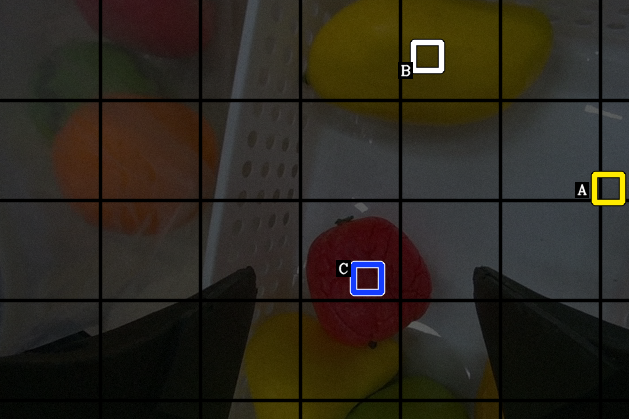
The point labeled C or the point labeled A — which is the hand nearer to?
the point labeled C
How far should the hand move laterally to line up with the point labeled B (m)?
right: 0.029 m
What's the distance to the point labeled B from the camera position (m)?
0.175 m
